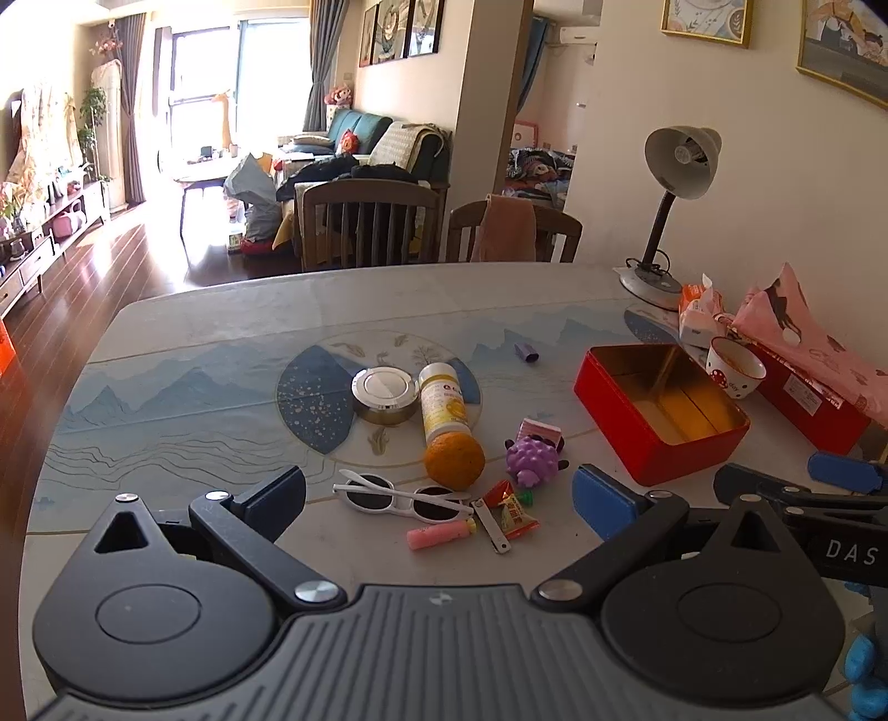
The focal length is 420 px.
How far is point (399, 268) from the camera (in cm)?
75.8
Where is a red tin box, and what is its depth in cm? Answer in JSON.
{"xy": [670, 424], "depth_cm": 50.2}
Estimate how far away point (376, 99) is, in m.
3.108
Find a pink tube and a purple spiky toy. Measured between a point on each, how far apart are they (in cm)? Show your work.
Pink tube: pixel (427, 537), depth ≈ 32.3 cm
Purple spiky toy: pixel (531, 459), depth ≈ 36.8 cm
Offset across the image ≈ 11.0 cm
Depth offset = 36.8 - 32.3 = 4.5 cm
Distance = sqrt(offset across the image^2 + depth offset^2) = sqrt(11.0^2 + 4.5^2) = 11.9 cm
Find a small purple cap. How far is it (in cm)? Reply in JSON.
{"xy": [525, 351], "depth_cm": 56.4}
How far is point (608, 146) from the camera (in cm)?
109.7
